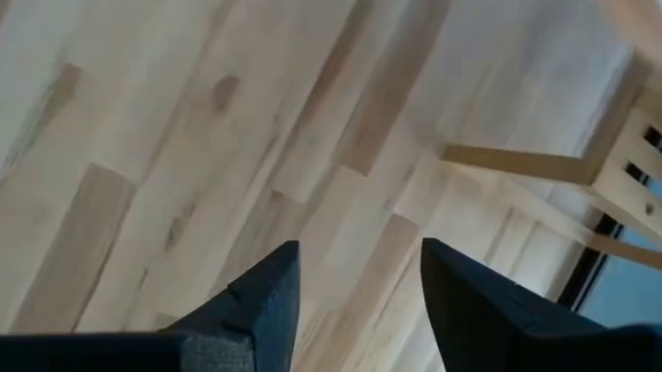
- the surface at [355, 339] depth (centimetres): 39.7
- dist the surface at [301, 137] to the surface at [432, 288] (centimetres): 26.4
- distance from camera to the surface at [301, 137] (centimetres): 34.3
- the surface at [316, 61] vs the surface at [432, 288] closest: surface at [432, 288]
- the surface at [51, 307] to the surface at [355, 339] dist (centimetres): 28.3
